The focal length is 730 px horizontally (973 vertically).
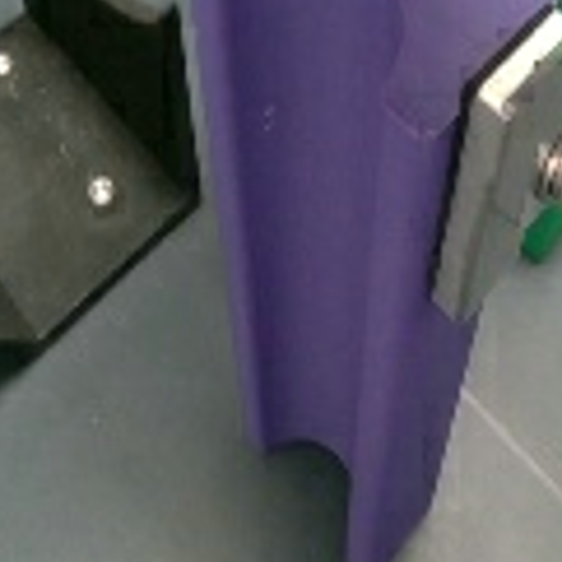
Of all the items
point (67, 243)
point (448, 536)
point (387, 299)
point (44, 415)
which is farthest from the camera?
point (67, 243)

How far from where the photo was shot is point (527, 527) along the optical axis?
9.25 inches

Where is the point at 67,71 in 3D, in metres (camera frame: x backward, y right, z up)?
(-0.320, -0.093, 0.069)

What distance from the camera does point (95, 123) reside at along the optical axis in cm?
30.7

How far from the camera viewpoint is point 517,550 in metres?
0.23

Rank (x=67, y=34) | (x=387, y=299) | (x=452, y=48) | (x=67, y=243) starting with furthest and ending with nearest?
(x=67, y=34) → (x=67, y=243) → (x=387, y=299) → (x=452, y=48)

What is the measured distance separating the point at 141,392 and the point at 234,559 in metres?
0.06

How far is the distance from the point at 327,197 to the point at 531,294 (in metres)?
0.12

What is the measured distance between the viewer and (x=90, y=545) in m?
0.23

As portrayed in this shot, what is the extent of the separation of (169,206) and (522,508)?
15.5cm

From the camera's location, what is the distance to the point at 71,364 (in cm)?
26.4

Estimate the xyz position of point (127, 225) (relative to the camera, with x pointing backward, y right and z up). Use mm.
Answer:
(-284, -59, 16)

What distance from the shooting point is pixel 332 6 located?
14.7cm

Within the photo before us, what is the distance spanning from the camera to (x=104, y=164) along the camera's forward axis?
0.974ft

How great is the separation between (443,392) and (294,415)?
6.7 cm

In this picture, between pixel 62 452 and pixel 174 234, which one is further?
pixel 174 234

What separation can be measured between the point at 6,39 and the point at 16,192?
70mm

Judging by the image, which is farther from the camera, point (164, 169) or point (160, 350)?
point (164, 169)

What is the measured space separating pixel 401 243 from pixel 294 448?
12.7cm

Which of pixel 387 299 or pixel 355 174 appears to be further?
pixel 355 174

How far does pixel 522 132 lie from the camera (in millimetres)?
109

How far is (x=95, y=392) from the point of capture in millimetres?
259

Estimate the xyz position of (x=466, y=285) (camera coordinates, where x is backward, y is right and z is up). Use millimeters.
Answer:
(-134, 34, -1)
